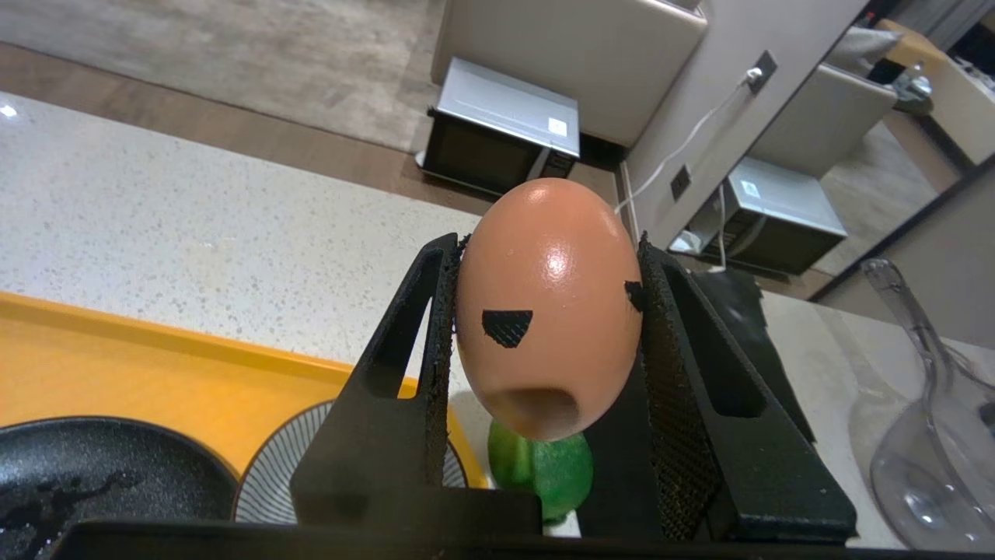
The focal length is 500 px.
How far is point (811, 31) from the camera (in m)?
1.161
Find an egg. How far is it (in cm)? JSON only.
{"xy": [548, 306], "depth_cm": 9.2}
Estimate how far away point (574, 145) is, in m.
1.638
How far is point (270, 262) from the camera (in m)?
0.392
